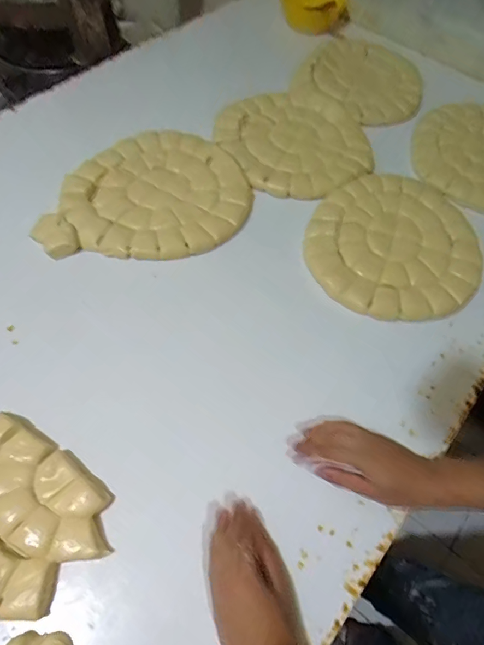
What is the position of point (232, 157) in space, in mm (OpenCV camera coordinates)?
(-18, -308, 749)

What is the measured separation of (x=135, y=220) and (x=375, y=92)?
0.624 meters

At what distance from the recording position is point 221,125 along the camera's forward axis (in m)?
0.816

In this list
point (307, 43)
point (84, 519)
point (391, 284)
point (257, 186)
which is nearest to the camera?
point (84, 519)

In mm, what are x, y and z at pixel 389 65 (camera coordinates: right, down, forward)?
(335, -585, 911)

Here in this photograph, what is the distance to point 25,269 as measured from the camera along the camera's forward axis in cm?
78.4

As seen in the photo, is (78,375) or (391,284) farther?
(78,375)

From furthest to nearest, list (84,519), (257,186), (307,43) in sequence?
(307,43)
(257,186)
(84,519)

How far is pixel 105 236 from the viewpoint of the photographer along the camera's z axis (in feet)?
2.154

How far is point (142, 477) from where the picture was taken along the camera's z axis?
0.753m

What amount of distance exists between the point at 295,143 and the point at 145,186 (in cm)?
31.1

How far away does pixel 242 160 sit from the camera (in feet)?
2.452

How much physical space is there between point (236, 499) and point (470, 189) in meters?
0.732

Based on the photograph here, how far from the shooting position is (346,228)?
2.173 feet

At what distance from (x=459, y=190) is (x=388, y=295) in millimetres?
319

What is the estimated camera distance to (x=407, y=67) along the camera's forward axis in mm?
922

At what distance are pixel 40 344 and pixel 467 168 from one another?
0.882m

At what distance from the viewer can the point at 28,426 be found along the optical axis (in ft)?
1.661

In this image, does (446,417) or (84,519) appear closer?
(84,519)

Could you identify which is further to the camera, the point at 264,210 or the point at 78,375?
the point at 78,375

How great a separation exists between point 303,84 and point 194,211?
425mm

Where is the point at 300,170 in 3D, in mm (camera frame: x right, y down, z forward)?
(110, -285, 750)

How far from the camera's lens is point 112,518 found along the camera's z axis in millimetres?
702
